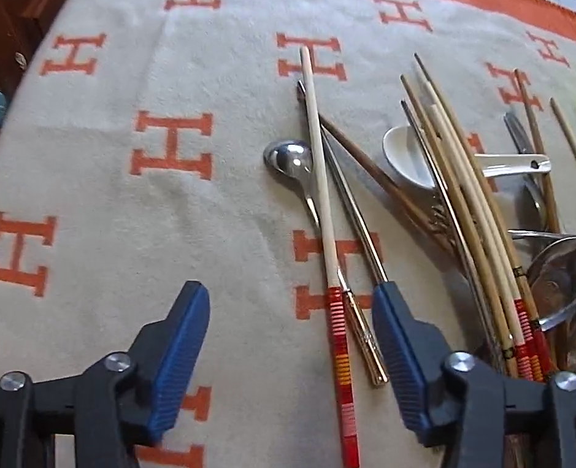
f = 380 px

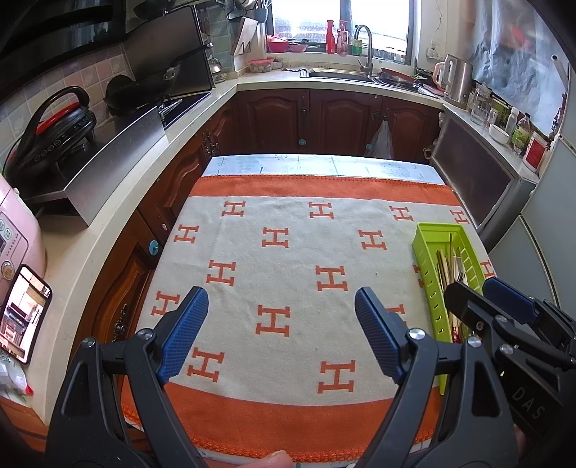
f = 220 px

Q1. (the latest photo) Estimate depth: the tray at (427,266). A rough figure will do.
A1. 296 mm

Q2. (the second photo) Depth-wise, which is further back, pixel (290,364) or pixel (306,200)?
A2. pixel (306,200)

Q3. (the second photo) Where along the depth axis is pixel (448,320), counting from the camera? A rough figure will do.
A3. 217 mm

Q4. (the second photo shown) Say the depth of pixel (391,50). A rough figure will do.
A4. 1064 mm

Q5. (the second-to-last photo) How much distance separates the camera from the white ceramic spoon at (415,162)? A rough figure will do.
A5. 193 mm

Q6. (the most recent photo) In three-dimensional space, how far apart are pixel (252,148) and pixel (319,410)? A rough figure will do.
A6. 1177 mm

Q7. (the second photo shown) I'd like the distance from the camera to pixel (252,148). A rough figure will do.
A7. 1155 mm

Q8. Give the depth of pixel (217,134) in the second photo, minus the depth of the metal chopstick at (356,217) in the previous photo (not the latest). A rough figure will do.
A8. 593 mm

